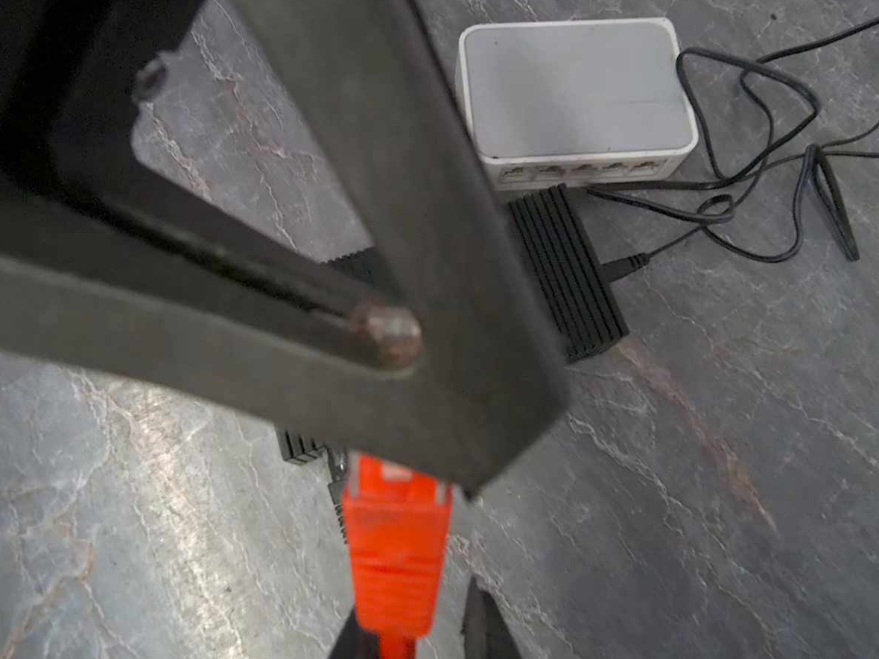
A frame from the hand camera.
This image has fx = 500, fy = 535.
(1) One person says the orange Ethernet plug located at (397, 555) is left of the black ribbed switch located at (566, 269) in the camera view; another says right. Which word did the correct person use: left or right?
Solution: left
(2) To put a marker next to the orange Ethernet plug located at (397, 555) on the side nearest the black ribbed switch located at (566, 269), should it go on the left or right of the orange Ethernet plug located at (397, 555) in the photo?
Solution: right
